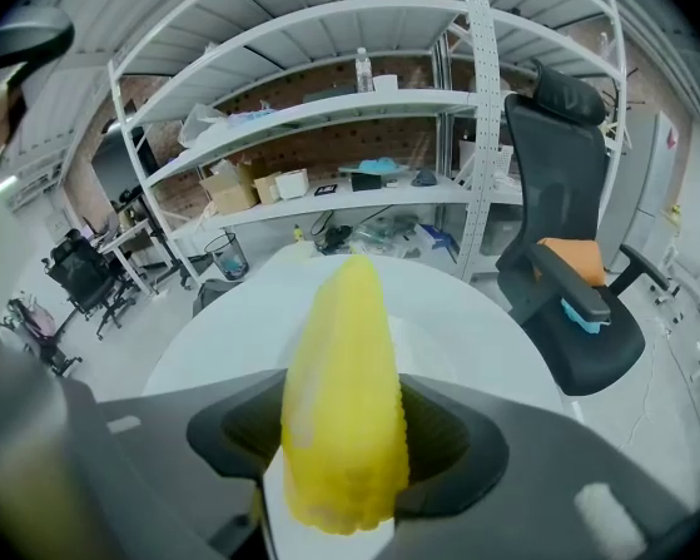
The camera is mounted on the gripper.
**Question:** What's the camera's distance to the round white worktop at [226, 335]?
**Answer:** 23.1 cm.

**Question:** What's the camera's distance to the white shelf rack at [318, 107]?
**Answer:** 57.0 cm.

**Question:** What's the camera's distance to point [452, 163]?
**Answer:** 107.6 cm.

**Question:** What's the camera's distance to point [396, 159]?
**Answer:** 116.8 cm.

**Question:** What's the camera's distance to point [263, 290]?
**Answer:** 28.7 cm.

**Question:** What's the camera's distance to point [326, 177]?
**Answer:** 130.5 cm.

